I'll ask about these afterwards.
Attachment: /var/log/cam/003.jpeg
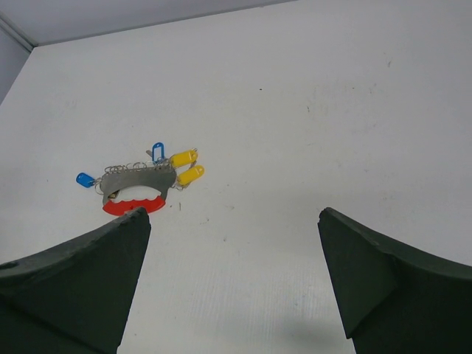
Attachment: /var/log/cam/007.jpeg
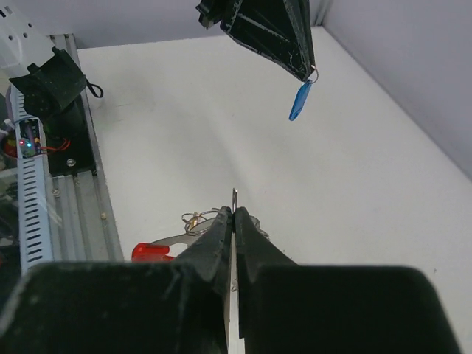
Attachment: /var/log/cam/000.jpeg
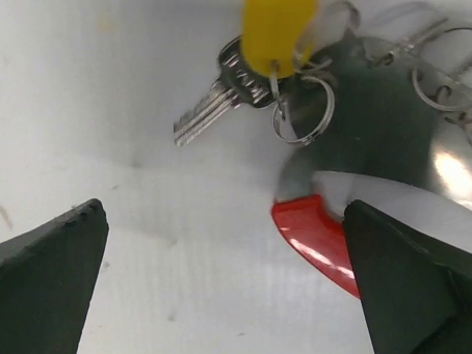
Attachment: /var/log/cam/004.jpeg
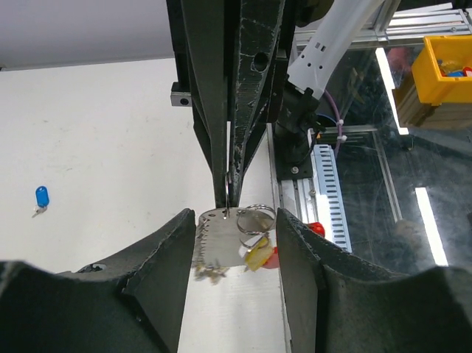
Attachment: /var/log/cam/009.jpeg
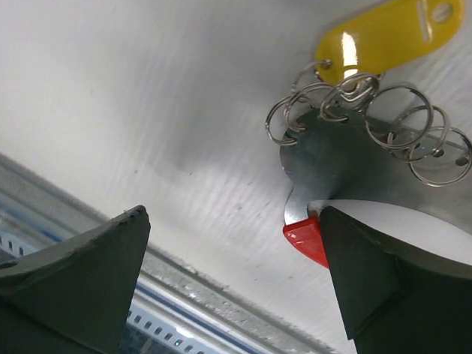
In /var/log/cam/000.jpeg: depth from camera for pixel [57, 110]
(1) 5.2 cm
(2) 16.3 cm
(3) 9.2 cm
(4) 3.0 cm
2

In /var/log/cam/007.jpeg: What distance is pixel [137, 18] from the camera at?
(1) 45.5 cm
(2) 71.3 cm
2

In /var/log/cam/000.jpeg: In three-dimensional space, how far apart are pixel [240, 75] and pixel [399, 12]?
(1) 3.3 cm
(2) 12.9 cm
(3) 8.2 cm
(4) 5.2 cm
4

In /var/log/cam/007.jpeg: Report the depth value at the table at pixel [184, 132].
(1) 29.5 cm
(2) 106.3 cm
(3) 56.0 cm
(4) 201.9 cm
3

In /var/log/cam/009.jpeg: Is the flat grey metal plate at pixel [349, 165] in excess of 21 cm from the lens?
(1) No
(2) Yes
1

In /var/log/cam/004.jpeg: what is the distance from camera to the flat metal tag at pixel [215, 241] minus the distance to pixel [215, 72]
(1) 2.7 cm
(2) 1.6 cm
1

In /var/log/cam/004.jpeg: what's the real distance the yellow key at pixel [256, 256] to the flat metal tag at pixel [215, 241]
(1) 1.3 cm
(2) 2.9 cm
2

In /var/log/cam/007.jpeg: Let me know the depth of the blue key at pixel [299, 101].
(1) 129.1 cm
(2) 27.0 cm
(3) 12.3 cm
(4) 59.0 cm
2

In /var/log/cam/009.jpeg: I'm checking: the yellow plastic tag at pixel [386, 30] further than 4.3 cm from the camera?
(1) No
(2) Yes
2

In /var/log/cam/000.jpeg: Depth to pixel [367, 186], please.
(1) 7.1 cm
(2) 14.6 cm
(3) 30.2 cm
2

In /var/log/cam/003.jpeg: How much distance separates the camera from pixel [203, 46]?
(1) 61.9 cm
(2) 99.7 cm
1

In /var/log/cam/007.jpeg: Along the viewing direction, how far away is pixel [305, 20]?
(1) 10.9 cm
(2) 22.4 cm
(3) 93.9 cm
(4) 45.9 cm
2

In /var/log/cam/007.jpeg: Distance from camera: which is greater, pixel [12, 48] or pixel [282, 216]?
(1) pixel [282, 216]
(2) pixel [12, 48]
1

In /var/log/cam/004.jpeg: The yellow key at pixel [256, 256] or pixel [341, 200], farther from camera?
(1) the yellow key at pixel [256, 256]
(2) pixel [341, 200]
2

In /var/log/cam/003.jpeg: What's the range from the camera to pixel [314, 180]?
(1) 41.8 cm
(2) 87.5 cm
1

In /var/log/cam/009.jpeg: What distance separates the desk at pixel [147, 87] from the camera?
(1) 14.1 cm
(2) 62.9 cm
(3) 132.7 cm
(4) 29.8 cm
1

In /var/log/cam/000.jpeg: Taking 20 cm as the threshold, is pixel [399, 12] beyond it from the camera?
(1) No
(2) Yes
1

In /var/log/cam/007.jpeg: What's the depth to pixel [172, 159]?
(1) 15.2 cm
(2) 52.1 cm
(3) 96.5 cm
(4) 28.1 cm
2

